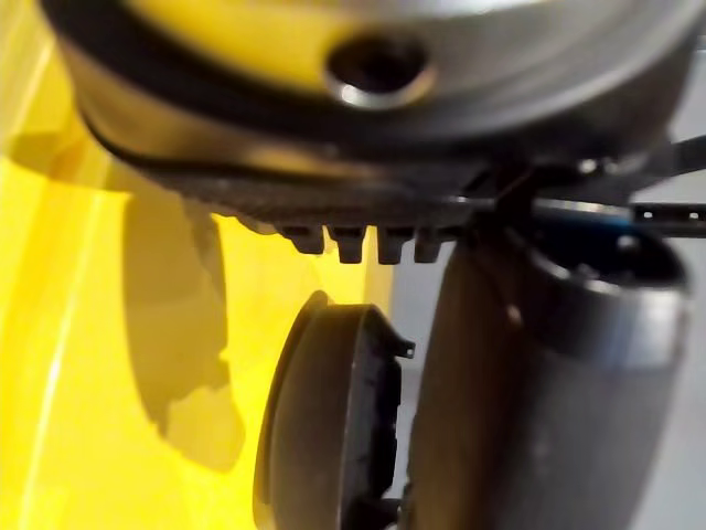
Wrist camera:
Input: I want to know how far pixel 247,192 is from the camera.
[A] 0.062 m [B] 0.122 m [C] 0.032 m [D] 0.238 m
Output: A
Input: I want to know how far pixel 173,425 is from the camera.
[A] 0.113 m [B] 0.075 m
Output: A
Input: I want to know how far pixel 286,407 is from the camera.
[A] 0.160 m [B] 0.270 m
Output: A
